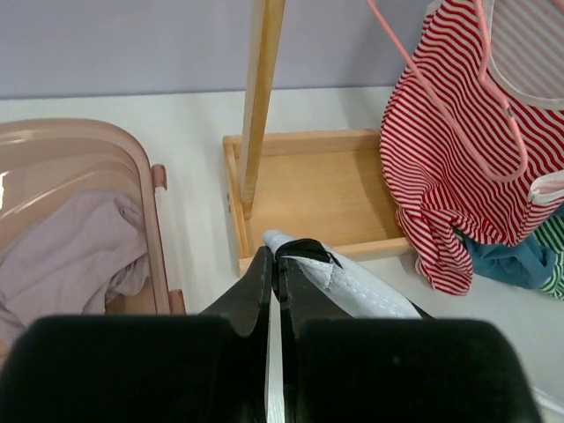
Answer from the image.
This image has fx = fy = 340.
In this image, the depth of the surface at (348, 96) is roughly 0.750 m.
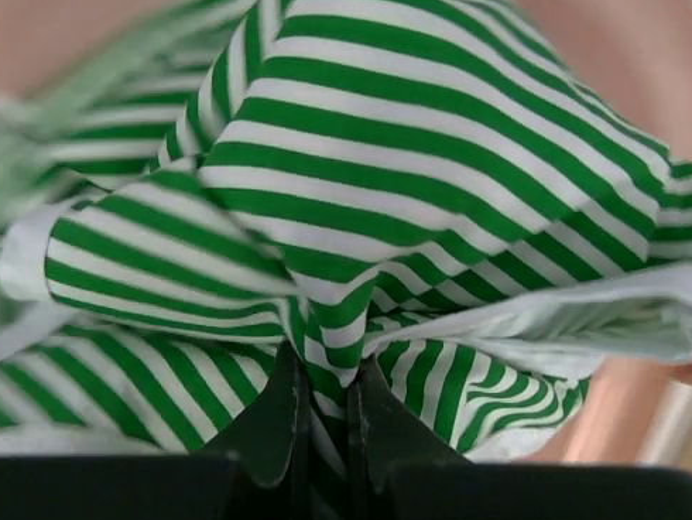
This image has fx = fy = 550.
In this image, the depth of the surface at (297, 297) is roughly 0.135 m.
